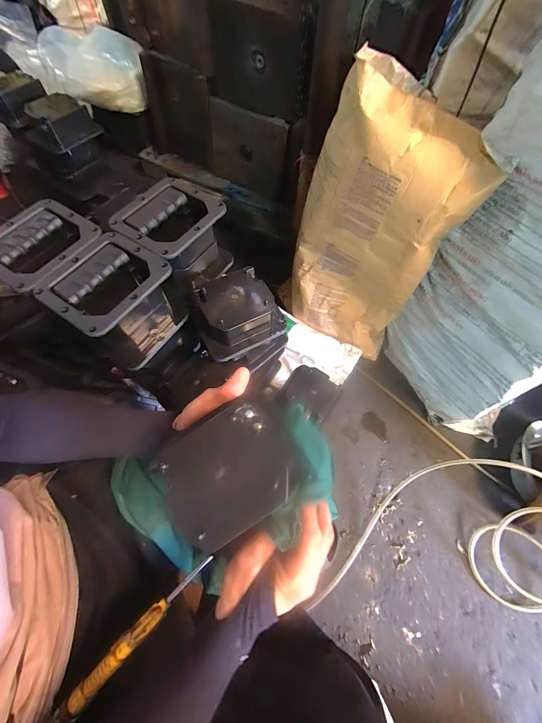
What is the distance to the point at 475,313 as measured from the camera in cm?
64.0

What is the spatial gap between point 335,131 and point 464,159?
249 millimetres

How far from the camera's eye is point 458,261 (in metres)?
0.634

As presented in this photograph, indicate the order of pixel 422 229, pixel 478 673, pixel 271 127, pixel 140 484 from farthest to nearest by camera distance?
pixel 271 127 → pixel 478 673 → pixel 422 229 → pixel 140 484

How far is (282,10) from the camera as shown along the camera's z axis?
853mm

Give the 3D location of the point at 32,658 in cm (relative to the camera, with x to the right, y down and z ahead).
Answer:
(-24.6, 30.6, 29.6)

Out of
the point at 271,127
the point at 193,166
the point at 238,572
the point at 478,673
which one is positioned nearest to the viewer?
the point at 238,572

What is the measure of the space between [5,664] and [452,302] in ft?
3.002

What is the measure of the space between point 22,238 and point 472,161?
2.446ft

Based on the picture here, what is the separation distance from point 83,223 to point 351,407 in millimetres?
801

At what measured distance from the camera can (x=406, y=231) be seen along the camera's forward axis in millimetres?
578

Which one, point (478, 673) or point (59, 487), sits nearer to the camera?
point (59, 487)

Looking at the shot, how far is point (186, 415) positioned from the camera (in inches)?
13.32

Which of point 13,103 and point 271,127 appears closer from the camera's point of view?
point 13,103

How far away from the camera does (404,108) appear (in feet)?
1.615

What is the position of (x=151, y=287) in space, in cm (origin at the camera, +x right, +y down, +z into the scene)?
(-16.7, -10.4, 40.3)

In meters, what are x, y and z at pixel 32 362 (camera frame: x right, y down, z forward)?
(-0.554, 0.003, 0.665)

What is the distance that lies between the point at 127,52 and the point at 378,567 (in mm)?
2008

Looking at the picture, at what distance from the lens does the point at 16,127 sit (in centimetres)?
78.1

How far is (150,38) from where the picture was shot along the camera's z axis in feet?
3.430

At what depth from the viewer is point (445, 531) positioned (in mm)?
768

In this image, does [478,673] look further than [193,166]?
No

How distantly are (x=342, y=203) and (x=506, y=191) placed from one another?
0.938ft
